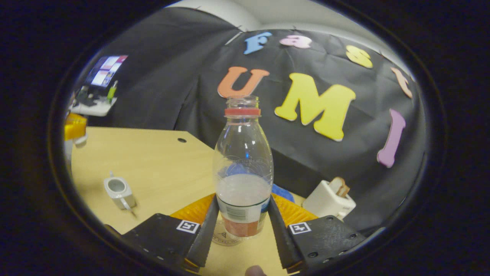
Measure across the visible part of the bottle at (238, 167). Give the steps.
True size ≈ 5.2 cm
Edge pixels: (213, 167), (273, 167)
Apparent size = 273 − 213 = 60 px
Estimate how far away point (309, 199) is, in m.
0.412
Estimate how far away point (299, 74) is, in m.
0.569
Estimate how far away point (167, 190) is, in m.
0.272
